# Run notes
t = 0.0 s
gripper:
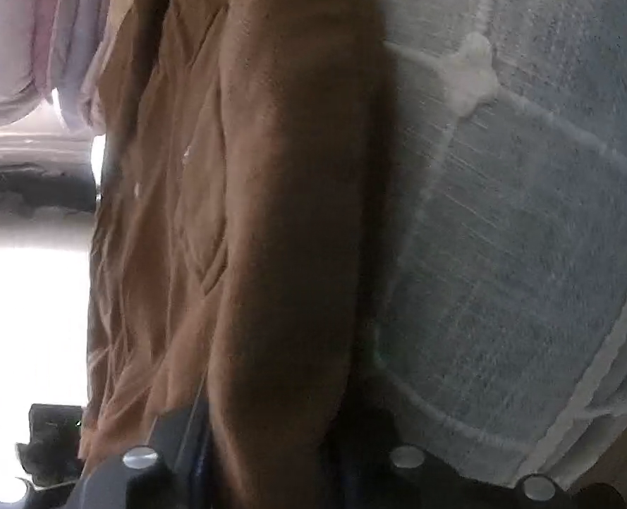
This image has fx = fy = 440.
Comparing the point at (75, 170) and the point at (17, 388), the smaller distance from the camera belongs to the point at (17, 388).
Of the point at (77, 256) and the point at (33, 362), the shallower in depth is the point at (33, 362).
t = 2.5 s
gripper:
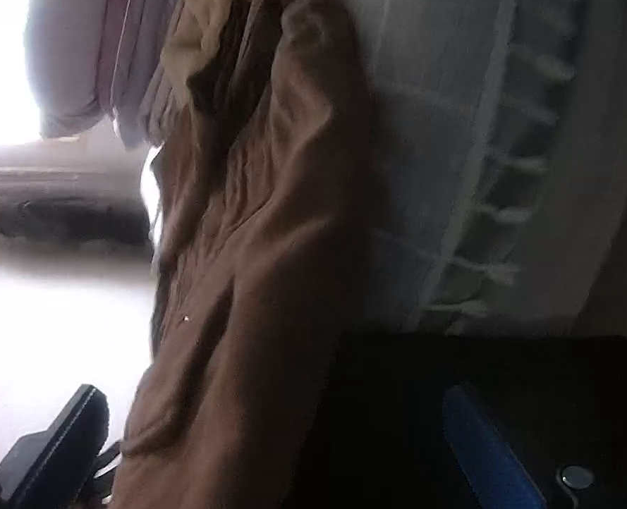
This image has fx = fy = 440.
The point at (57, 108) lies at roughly 2.9 ft from the camera.
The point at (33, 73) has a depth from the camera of 2.7 ft.
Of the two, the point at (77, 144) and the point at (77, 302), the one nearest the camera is the point at (77, 302).
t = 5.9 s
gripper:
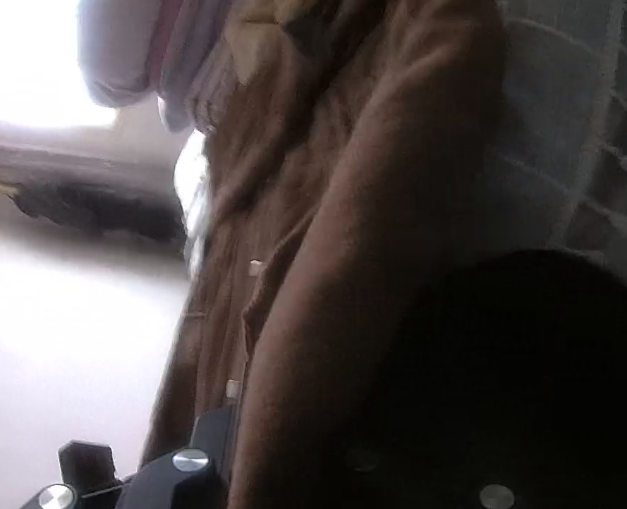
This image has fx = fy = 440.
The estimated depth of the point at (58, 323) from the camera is 5.5 ft.
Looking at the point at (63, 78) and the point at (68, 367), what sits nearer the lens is the point at (68, 367).
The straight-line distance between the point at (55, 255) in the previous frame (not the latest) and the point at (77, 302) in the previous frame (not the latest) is 1.9 ft.
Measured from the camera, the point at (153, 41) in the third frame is 2.9 ft away.
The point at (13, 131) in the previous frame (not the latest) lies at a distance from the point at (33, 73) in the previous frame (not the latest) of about 6.3 ft.
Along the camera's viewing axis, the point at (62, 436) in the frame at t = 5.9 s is 3.8 ft out.
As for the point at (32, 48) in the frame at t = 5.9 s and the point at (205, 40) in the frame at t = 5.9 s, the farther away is the point at (32, 48) in the frame at t = 5.9 s.
